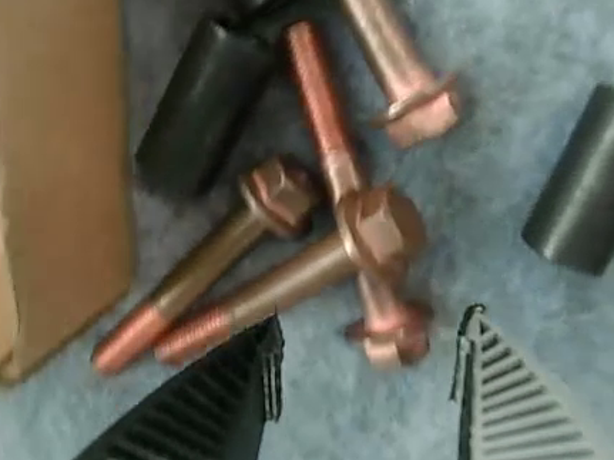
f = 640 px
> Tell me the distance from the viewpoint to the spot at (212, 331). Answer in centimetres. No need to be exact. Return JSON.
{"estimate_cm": 16}
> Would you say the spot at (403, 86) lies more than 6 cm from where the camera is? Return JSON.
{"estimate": true}
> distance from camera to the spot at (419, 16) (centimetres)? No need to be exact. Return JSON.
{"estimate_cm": 14}
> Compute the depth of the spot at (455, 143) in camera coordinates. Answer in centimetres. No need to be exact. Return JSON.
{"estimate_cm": 14}
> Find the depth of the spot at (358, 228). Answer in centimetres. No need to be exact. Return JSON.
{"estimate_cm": 13}
